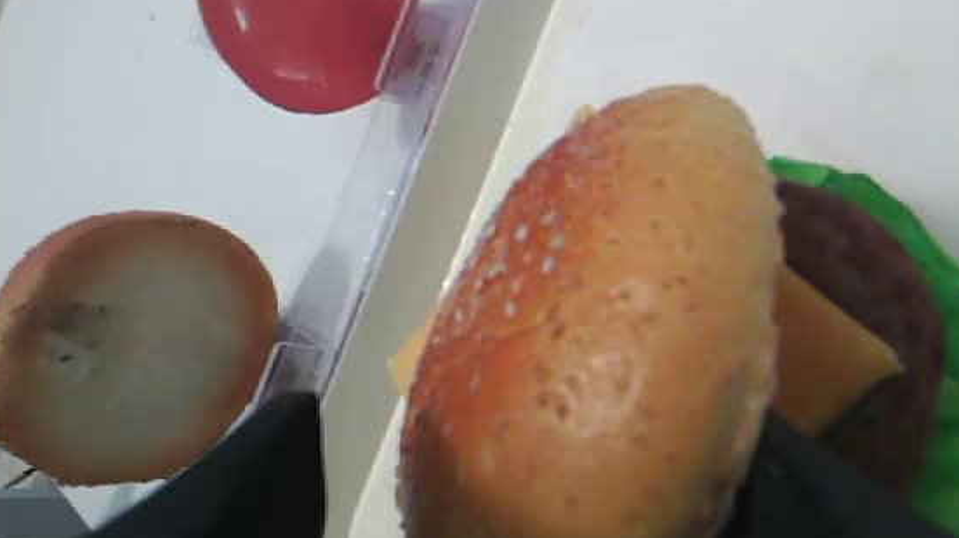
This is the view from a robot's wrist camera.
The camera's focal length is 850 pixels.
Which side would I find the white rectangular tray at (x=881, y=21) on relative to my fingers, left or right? Right
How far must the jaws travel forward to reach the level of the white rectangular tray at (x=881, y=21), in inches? 4 in
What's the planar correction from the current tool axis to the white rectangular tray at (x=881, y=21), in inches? 4 in to the right and 2 in up
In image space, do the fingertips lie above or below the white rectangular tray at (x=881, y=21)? Below
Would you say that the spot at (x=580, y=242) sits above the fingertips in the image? Yes
